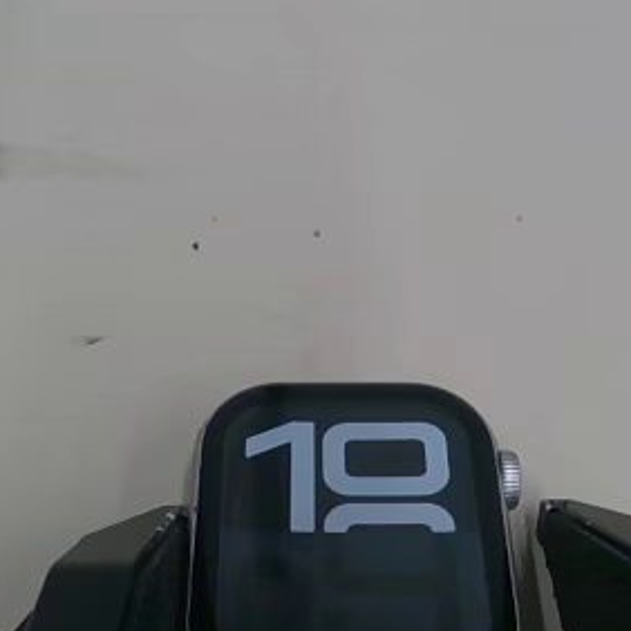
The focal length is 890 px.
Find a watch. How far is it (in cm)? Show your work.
Pixel: (350, 542)
Edge pixels: (191, 556), (511, 556)
Size in the image = 511 - 191 = 320 px
Real size ≈ 3.3 cm
Distance = focal length · real size / size in the image = 890 · 3.3 / 320 = 9.2 cm
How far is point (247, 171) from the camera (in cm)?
14.1
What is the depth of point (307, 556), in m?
0.091
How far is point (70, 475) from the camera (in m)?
0.112
